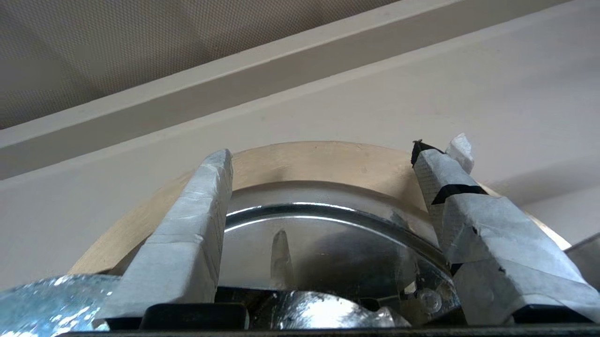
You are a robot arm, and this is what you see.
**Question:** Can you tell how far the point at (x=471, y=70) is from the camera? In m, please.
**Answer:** About 0.172 m.

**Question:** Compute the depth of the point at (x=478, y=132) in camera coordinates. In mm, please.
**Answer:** About 159 mm.

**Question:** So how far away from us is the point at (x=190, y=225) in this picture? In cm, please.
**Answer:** About 6.4 cm.

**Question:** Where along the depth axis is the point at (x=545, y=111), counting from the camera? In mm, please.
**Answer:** About 157 mm.

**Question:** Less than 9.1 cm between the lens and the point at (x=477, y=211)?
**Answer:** Yes.

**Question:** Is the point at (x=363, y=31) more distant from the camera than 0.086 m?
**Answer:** Yes.

